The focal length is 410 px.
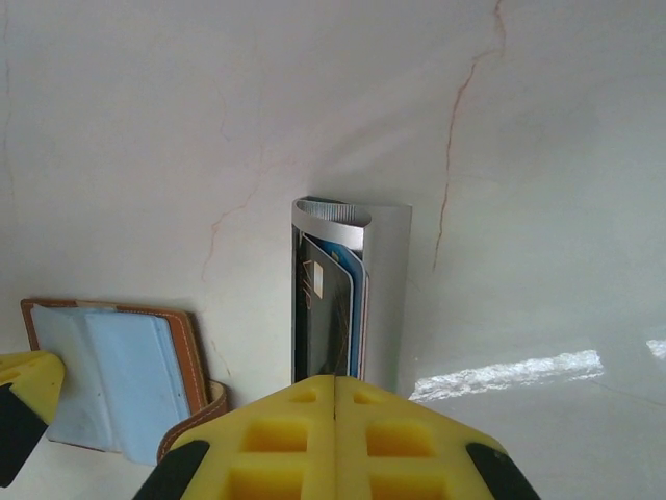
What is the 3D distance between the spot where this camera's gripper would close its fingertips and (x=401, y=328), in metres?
0.073

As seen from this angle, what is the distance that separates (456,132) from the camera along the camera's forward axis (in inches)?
5.44

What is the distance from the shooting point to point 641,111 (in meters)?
0.116

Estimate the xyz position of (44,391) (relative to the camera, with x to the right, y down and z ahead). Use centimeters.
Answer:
(-17.4, 8.5, 24.5)

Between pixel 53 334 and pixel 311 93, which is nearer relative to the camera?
pixel 311 93

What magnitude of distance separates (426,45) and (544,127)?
0.155 feet

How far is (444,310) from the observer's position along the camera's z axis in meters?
0.154

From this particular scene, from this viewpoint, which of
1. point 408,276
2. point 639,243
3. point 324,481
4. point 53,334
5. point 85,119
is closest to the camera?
point 324,481

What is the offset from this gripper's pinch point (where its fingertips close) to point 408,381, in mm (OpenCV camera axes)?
(30, 20, 73)

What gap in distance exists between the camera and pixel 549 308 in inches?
5.43

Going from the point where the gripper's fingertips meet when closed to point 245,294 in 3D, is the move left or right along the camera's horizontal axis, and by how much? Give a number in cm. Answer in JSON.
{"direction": "left", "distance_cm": 4.2}

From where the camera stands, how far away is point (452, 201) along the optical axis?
144 millimetres

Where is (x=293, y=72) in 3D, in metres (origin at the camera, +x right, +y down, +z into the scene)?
(-0.014, -0.069, 0.158)

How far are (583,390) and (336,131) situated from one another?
0.127 metres

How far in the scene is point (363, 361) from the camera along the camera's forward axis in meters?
0.141

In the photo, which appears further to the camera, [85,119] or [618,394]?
[85,119]

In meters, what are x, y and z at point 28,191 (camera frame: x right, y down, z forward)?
(-0.188, -0.037, 0.252)

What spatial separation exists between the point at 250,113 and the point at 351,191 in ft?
0.181

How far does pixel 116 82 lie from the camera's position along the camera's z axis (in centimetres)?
20.0

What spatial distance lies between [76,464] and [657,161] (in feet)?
1.287

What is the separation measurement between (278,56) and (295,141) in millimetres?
33

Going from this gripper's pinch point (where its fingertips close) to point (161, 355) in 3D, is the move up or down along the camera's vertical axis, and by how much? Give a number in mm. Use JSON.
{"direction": "down", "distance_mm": 23}

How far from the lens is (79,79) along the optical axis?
210 millimetres

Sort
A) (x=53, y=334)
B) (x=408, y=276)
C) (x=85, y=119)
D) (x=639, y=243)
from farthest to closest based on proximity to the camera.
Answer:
(x=53, y=334), (x=85, y=119), (x=408, y=276), (x=639, y=243)

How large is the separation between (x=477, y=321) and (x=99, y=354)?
0.217 metres

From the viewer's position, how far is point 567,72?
0.397 feet

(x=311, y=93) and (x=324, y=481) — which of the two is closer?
(x=324, y=481)
